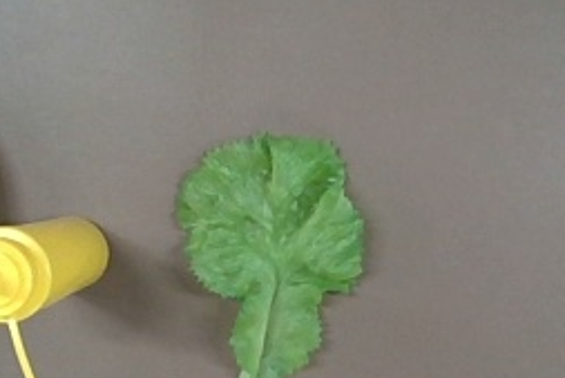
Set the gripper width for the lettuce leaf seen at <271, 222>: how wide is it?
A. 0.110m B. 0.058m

A. 0.110m

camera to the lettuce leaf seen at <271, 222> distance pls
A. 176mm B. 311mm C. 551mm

C. 551mm

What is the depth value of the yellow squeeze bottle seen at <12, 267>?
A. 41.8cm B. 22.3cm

A. 41.8cm

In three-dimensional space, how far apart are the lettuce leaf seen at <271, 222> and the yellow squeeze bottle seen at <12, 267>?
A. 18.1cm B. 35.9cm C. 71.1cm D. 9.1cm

A. 18.1cm

